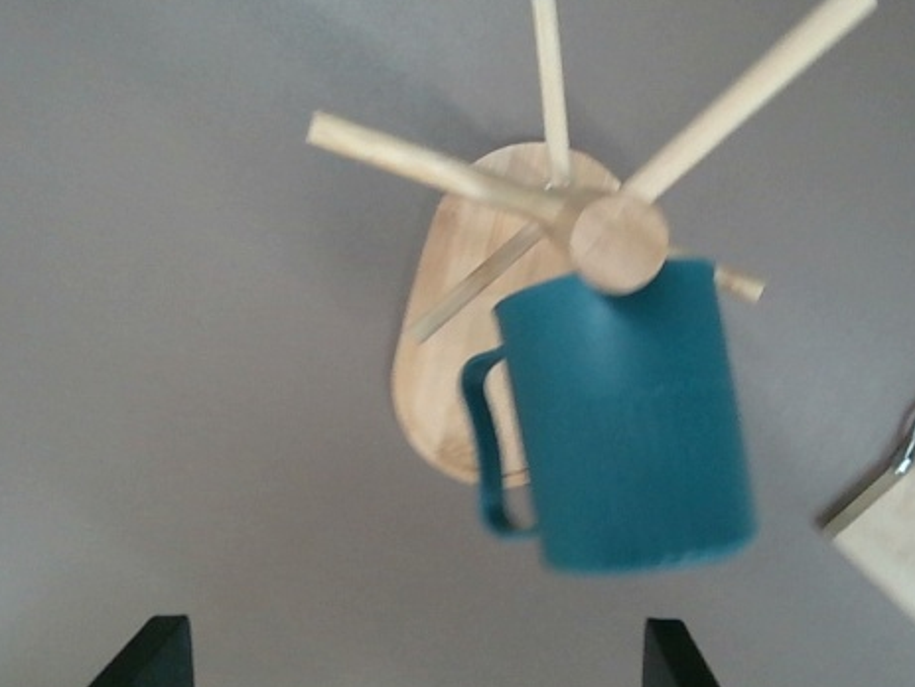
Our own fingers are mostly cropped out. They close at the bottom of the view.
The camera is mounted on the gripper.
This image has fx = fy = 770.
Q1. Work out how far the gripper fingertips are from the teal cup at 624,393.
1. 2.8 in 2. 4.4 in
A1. 2.

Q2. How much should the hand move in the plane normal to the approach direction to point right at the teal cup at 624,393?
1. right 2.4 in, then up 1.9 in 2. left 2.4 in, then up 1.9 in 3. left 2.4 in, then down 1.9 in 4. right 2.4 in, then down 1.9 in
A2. 1.

